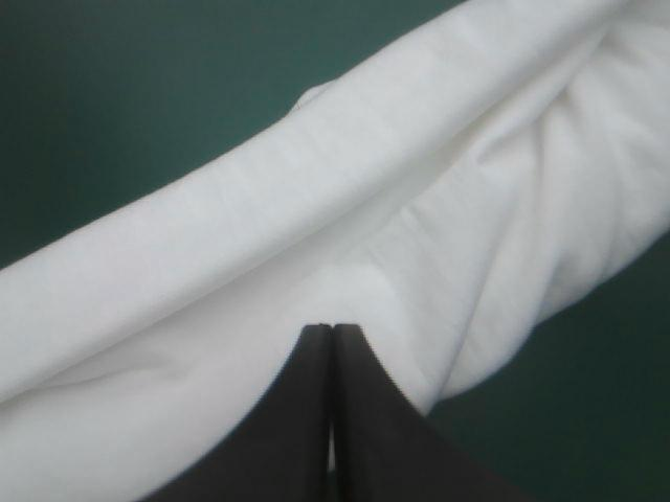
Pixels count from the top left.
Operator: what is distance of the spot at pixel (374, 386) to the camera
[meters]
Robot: Approx. 0.088 meters
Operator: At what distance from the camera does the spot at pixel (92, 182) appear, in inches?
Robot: Approx. 8.2 inches
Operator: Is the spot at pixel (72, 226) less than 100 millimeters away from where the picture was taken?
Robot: No
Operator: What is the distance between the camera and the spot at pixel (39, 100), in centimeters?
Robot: Approx. 21.1 centimeters
